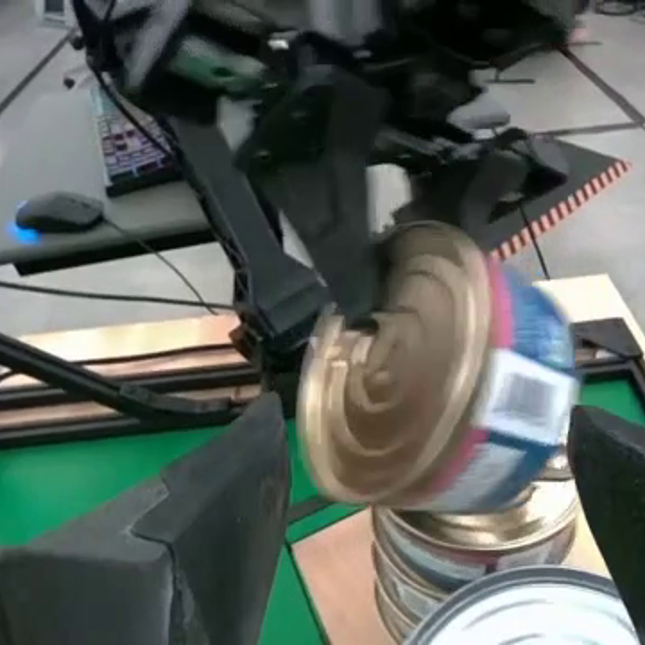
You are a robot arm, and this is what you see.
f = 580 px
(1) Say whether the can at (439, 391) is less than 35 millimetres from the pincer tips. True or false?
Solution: false
